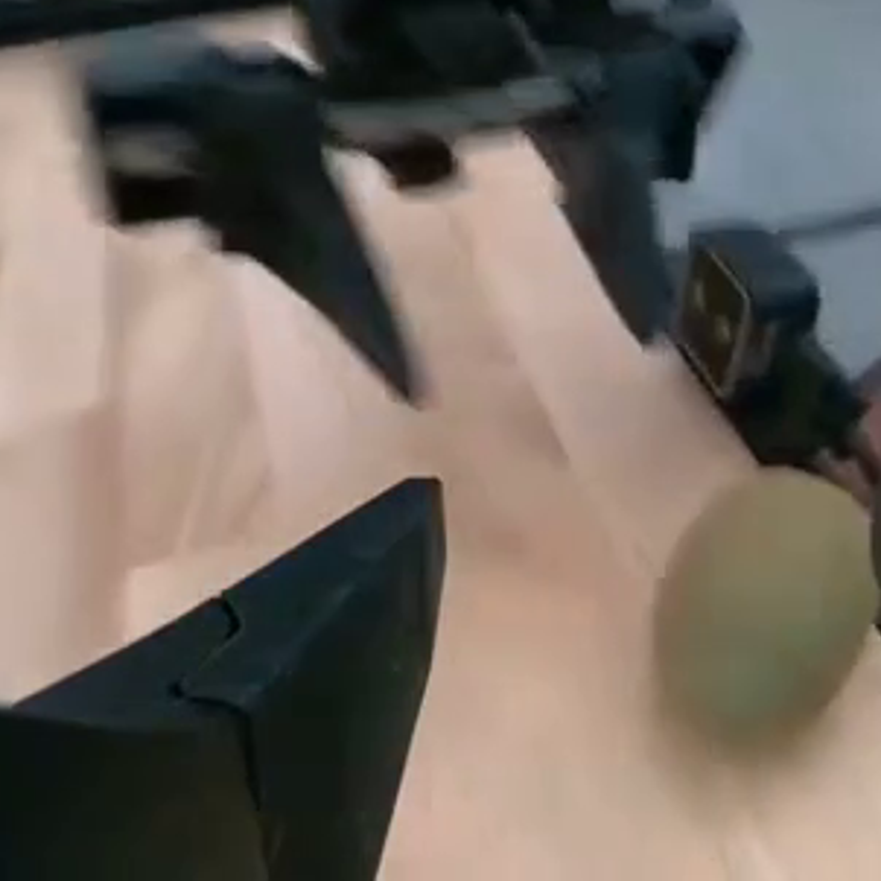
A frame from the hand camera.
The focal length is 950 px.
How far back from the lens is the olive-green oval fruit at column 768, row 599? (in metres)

roughly 0.228 m

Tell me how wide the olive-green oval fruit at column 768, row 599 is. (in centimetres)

roughly 5.0 cm

